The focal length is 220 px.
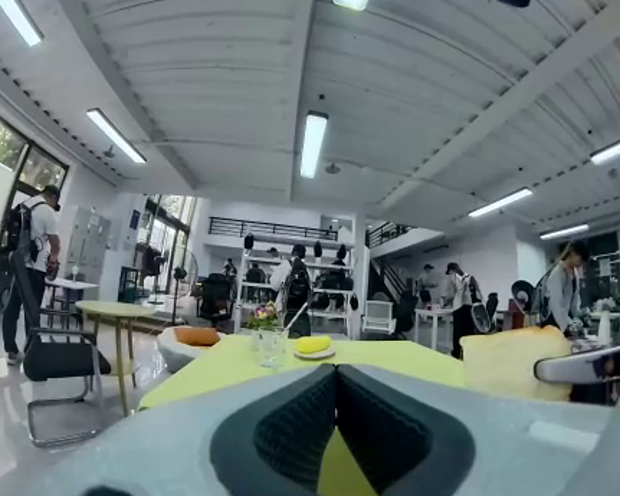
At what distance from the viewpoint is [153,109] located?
2186 millimetres

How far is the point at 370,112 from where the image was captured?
2.12 meters

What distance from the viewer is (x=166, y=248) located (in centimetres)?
512.9

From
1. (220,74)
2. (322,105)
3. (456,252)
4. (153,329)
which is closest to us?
(220,74)

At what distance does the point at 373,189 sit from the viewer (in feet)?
12.54

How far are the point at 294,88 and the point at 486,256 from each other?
18.211ft

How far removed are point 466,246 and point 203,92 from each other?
20.387 feet

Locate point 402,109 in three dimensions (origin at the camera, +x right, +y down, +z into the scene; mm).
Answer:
(944, -1495, 1986)

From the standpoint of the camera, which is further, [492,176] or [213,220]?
[213,220]

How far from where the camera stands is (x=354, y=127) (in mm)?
2381

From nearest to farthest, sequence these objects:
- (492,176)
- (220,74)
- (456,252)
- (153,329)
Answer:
(220,74) → (492,176) → (153,329) → (456,252)

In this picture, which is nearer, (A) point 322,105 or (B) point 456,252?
(A) point 322,105

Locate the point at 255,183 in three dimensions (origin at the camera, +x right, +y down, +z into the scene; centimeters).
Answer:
(-104.7, -123.1, 405.7)

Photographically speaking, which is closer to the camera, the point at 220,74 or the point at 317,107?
the point at 220,74

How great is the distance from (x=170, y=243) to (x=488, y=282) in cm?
811.0

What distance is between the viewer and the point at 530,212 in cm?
334.5

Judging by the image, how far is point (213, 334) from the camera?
259.7 centimetres

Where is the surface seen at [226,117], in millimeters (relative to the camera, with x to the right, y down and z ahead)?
(-1032, -1583, 2385)

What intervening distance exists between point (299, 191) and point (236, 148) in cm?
156.7

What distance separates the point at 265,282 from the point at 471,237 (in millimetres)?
5163

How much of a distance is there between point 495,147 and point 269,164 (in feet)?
10.70

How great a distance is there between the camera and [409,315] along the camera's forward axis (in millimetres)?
3613

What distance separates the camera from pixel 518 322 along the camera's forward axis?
348.3 centimetres
